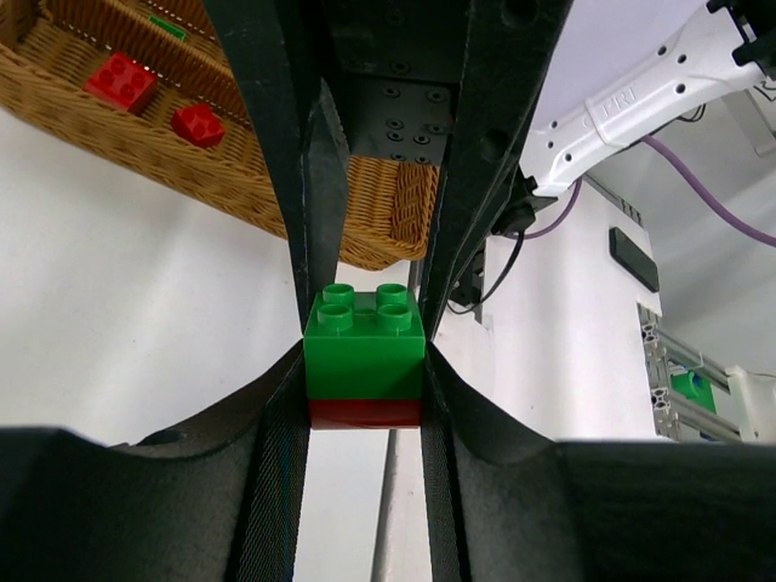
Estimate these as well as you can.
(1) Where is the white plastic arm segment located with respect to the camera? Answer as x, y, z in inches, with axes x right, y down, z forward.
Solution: [9.2, -6.7, 14.1]
